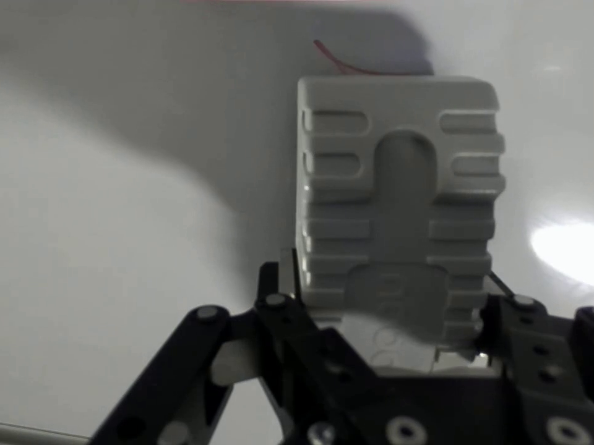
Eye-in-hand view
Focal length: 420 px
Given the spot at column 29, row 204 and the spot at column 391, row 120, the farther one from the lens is the spot at column 29, row 204.
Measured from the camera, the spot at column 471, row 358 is 13 cm away.
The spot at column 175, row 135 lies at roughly 19 cm from the camera.
